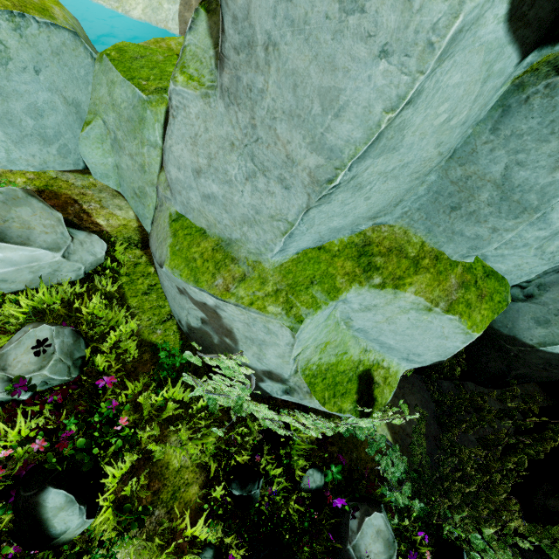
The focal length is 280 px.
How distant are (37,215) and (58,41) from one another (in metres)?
2.91

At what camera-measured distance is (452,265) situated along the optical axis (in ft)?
10.7

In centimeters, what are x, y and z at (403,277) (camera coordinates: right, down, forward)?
(139, -2, 315)

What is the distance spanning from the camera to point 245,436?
169 inches

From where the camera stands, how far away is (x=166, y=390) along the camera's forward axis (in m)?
4.07

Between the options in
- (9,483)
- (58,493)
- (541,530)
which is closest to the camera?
(58,493)

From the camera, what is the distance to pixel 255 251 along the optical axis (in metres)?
3.19

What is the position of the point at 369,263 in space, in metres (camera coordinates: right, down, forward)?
(1.03, -0.18, 3.20)

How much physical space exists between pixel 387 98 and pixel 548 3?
974mm

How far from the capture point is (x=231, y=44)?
2086 millimetres

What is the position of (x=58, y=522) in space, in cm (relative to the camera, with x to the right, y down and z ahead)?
(-203, 223, 256)

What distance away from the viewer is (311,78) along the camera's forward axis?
186cm

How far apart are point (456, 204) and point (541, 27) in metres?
1.39

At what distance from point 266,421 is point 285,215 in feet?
9.20

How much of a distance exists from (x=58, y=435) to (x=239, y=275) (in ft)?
8.13

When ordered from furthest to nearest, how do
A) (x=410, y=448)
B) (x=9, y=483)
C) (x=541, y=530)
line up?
(x=410, y=448) → (x=541, y=530) → (x=9, y=483)

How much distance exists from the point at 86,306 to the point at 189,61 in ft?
11.3

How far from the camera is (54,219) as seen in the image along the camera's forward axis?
369 cm

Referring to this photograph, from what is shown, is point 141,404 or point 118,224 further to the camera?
point 118,224

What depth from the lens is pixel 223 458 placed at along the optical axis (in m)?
4.03

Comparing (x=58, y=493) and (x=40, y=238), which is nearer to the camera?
(x=58, y=493)

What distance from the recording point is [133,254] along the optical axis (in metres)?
4.96
